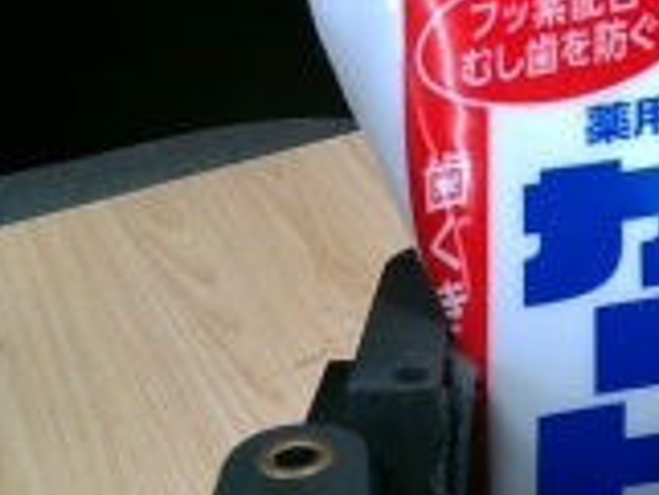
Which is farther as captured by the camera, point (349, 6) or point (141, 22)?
point (141, 22)

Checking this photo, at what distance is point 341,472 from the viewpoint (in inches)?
2.70

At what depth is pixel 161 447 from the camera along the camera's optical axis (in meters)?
0.38

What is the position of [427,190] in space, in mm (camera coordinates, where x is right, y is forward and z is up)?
(9, 77, 5)

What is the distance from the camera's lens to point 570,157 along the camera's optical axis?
73 millimetres

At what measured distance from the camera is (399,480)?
7.5 cm

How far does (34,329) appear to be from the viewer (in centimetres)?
43.1

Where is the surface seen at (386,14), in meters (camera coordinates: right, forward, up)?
(0.005, 0.073, 0.019)

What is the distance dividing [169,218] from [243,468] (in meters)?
0.43

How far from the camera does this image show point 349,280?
0.45 metres

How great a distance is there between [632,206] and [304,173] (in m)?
0.45

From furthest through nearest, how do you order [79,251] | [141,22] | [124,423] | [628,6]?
[141,22] → [79,251] → [124,423] → [628,6]

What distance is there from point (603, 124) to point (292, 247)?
1.305 feet

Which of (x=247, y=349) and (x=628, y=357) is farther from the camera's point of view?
(x=247, y=349)

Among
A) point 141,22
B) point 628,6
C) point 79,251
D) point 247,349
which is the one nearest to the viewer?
point 628,6

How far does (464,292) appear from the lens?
0.08 meters

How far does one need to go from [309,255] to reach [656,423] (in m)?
0.38

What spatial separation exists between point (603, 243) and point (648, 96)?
0.01 meters

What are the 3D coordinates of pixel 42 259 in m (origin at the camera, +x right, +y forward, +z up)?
(-0.136, 0.469, -0.006)

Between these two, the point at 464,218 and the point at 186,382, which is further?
the point at 186,382

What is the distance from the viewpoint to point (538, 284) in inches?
3.01

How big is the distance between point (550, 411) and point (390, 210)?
0.41 m

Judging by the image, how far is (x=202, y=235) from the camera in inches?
18.82
